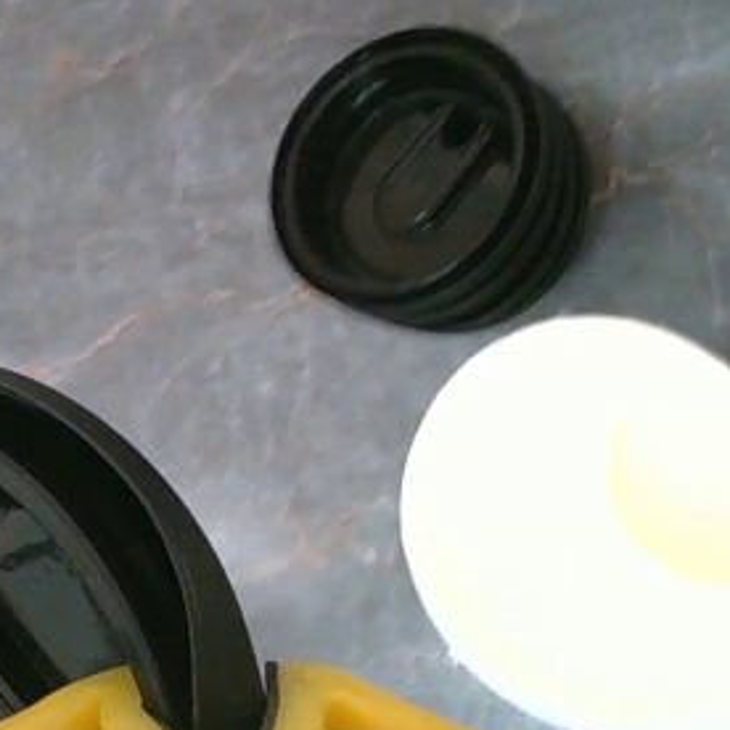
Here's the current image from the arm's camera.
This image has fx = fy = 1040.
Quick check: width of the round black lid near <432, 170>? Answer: Approx. 9.7 cm.
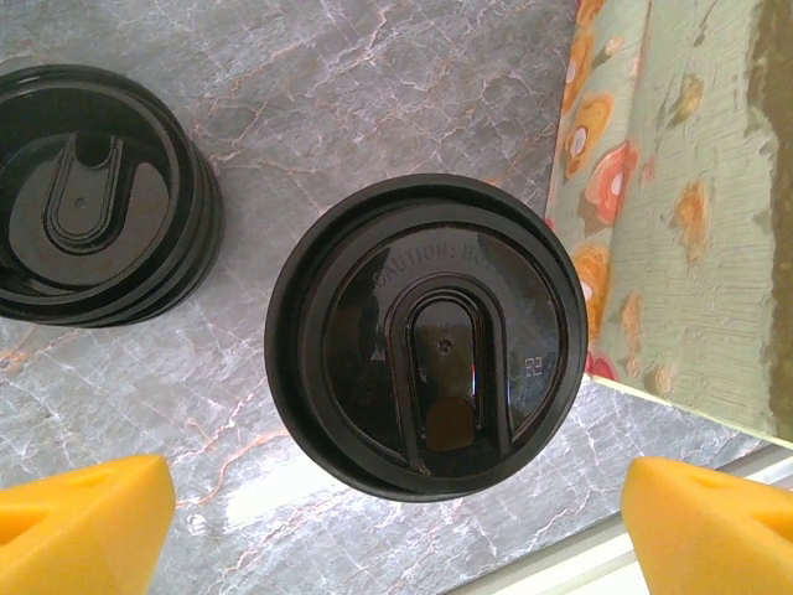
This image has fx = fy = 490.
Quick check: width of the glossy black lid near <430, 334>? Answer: Approx. 8.1 cm.
